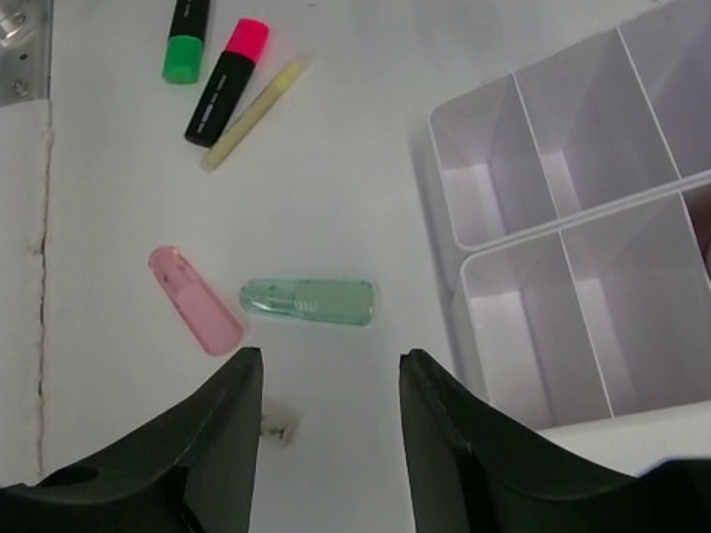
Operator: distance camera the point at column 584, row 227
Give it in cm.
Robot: around 29.7 centimeters
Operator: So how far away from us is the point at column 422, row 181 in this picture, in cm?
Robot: around 41.2 centimeters
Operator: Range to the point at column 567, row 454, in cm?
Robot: around 8.7 centimeters
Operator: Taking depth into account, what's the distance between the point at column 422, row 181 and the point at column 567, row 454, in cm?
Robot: around 33.6 centimeters
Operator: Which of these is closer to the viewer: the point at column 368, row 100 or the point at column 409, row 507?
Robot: the point at column 409, row 507
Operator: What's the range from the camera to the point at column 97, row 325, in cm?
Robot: around 38.7 centimeters
